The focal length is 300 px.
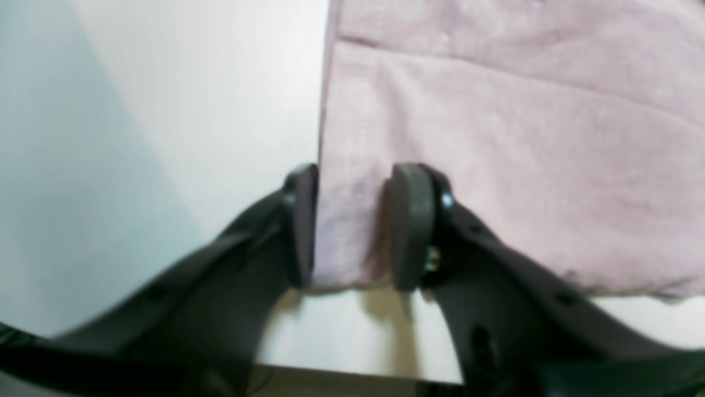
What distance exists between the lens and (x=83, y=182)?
10.5 centimetres

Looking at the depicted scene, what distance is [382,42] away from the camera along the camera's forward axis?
0.367 ft

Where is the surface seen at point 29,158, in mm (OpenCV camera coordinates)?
(-116, -15, 103)

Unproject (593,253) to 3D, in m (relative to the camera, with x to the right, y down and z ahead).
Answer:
(0.091, 0.020, 0.115)

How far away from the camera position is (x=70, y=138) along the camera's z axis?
0.342 feet

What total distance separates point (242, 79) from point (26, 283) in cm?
10.7

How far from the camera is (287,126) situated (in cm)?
10.8

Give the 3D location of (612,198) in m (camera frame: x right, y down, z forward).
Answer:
(0.101, -0.001, 0.118)

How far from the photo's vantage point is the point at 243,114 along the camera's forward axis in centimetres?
10.7

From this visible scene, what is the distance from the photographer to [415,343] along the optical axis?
116 millimetres

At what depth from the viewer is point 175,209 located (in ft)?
0.35

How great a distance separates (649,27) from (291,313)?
18.4 centimetres

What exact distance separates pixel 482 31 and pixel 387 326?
121mm

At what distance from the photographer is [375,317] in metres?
0.12

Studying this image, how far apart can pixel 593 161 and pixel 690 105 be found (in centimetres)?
5.2

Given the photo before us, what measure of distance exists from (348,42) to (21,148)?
122 millimetres

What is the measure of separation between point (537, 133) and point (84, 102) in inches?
6.59

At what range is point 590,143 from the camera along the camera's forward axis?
0.384 ft
